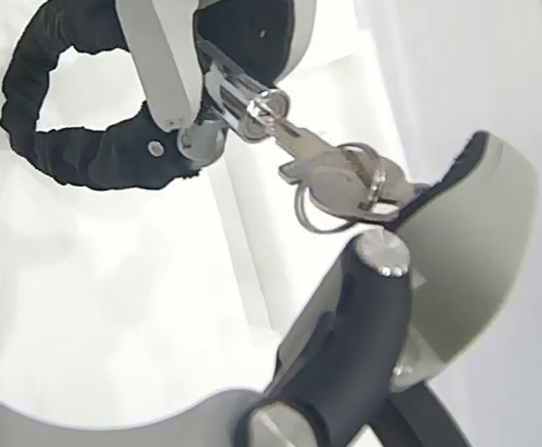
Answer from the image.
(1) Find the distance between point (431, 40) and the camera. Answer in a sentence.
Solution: The distance from the camera to point (431, 40) is 149.0 cm.
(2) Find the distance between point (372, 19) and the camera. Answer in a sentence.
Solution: The distance from the camera to point (372, 19) is 135.4 cm.
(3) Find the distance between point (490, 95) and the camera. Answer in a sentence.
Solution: The distance from the camera to point (490, 95) is 165.8 cm.
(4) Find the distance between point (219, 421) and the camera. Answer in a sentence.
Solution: The distance from the camera to point (219, 421) is 7.0 cm.
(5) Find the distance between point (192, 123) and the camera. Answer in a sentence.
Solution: The distance from the camera to point (192, 123) is 15.8 cm.
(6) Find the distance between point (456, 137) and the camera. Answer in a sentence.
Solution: The distance from the camera to point (456, 137) is 159.1 cm.
